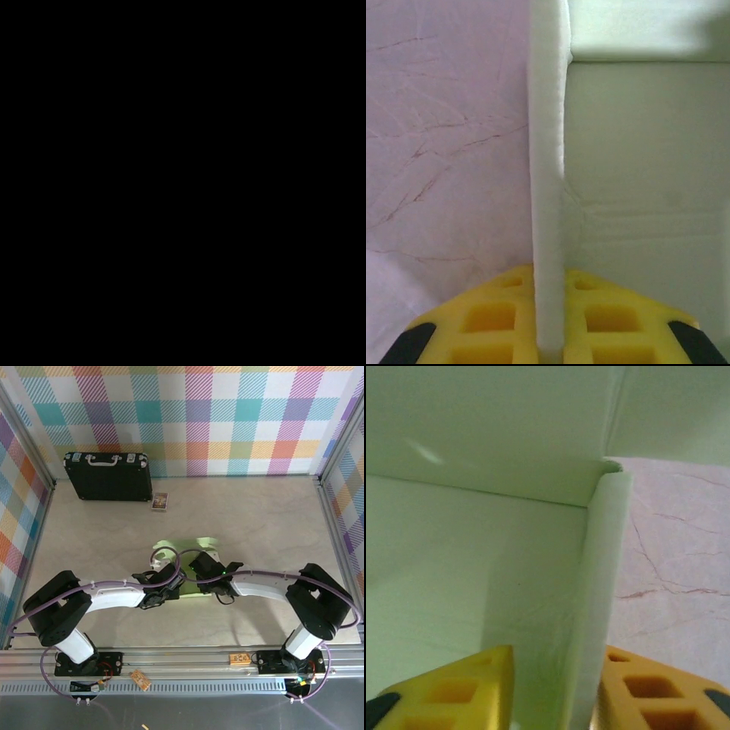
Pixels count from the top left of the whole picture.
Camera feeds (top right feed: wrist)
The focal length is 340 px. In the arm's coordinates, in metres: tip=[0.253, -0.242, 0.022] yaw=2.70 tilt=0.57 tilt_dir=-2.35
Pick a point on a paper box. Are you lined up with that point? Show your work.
Paper box: pixel (647, 167)
Going straight down, the gripper lands at: (548, 283)
Error right in the image ≈ 0.030 m
Error up in the image ≈ 0.033 m
Image right, in the arm's axes = (cos(yaw), sin(yaw)) = (cos(2.70), sin(2.70)) = (-0.904, 0.427)
Image up, in the arm's axes = (-sin(yaw), cos(yaw)) = (-0.427, -0.904)
Move = error right · image right + error up · image up = 0.030 · (-0.904, 0.427) + 0.033 · (-0.427, -0.904) = (-0.041, -0.017) m
Target = tip + move = (0.253, -0.242) + (-0.041, -0.017) = (0.212, -0.259) m
Length of the move = √((-0.041)² + (-0.017)²) = 0.044 m
Lined up (within 0.02 m)? 0.044 ≥ 0.02, so no
